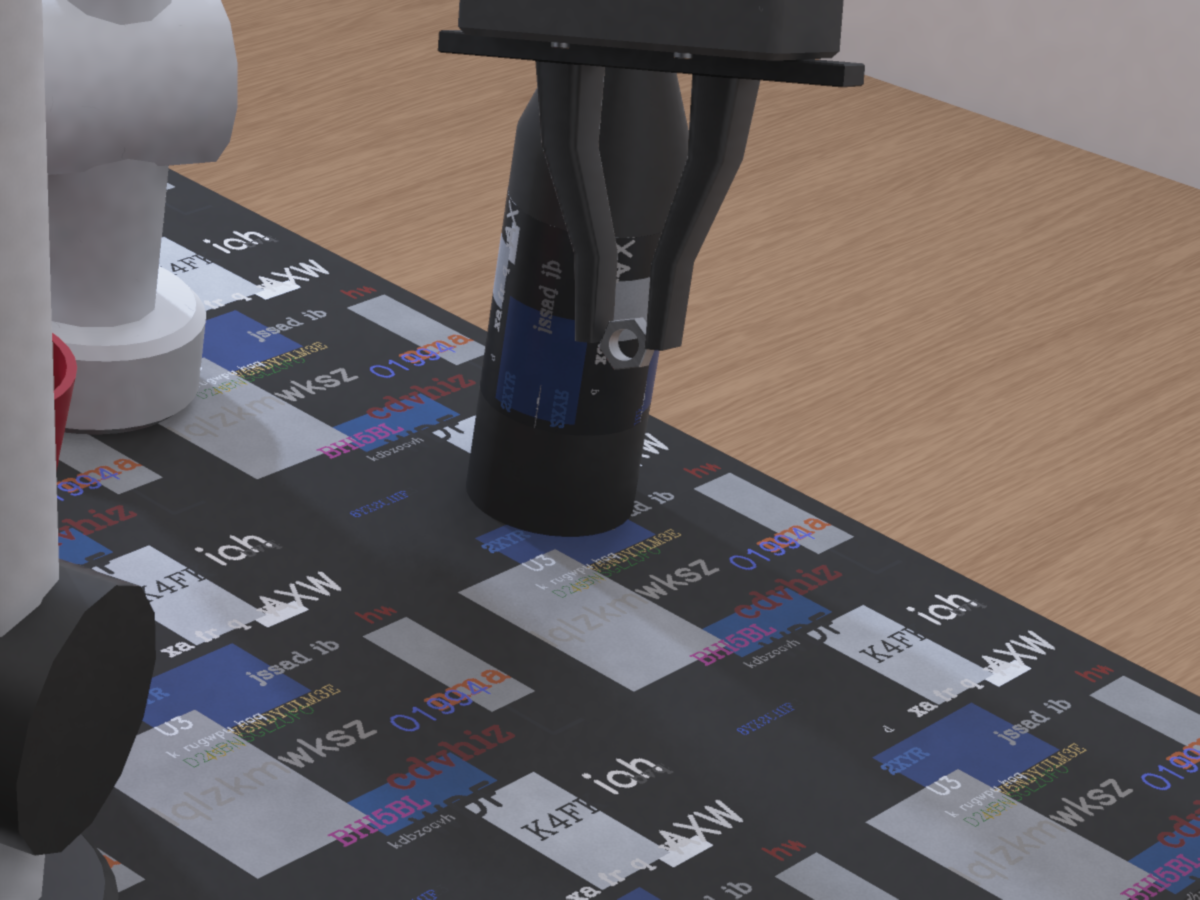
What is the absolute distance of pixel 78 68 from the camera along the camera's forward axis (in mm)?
1292

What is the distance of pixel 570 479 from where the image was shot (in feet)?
4.345

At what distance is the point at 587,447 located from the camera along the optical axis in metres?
1.320

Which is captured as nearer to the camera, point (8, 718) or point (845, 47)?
point (8, 718)

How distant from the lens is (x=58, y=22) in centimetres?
129.4

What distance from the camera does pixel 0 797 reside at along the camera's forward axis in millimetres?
977

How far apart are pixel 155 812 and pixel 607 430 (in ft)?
0.808

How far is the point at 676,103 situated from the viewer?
1.283 metres

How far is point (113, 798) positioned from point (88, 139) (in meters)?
0.260

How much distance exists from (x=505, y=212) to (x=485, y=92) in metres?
2.823

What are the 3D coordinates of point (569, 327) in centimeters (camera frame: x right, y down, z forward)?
(-1.0, -4.1, 129.7)

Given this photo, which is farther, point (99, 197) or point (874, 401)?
point (874, 401)

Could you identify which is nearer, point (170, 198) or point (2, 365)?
point (2, 365)

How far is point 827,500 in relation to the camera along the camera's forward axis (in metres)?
3.392

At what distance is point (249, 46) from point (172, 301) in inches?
109.92

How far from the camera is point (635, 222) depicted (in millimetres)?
1283

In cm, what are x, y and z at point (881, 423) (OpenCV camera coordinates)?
(25.9, -2.4, 354.3)
